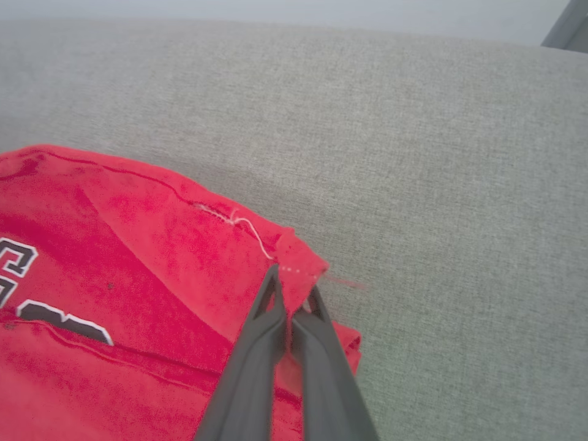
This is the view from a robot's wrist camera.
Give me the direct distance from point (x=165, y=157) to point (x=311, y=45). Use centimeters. 15 centimeters.
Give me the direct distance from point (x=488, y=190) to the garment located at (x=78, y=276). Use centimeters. 27 centimeters.
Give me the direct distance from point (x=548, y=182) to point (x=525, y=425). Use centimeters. 14 centimeters.
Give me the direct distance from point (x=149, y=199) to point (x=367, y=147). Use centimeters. 15 centimeters.
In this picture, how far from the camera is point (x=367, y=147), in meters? 0.21 meters.
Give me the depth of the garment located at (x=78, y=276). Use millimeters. 192 millimeters.
